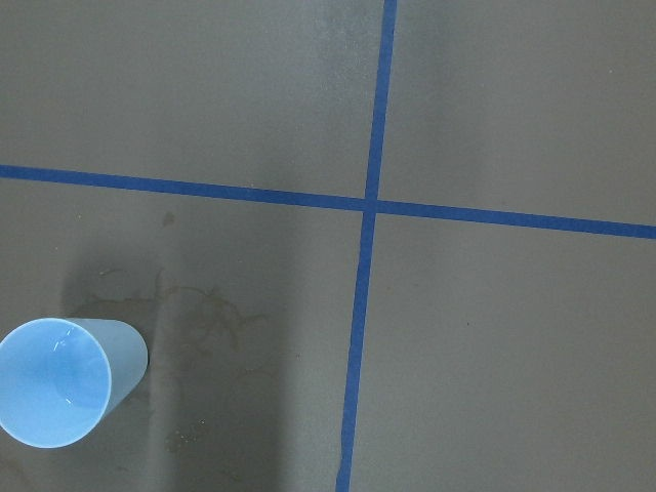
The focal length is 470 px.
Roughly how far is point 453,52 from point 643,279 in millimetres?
226

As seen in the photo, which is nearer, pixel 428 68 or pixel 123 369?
pixel 123 369

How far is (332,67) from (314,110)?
37 mm

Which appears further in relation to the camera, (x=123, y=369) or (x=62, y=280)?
(x=62, y=280)

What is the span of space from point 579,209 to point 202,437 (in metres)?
0.337

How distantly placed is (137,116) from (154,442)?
25.3cm

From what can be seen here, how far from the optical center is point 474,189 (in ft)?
1.192

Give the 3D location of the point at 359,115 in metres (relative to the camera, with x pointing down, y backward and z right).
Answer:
(-0.100, -0.367, 0.024)

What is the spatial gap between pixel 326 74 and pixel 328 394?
0.810ft

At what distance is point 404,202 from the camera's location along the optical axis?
1.195ft

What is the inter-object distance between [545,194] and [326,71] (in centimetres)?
19.4

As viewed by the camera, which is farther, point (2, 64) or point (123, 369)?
point (2, 64)

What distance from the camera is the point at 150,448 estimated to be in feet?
1.187

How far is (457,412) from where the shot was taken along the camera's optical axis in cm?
35.8

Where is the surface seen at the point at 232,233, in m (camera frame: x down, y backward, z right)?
(-0.009, -0.366, -0.074)

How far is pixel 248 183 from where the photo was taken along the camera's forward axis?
367mm

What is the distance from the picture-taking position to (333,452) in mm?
358

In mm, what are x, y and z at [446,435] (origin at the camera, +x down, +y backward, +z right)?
(144, -357, 89)

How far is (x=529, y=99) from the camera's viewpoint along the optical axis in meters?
0.365

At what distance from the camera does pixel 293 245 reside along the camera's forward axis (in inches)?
14.34

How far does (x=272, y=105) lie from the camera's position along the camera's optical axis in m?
0.369
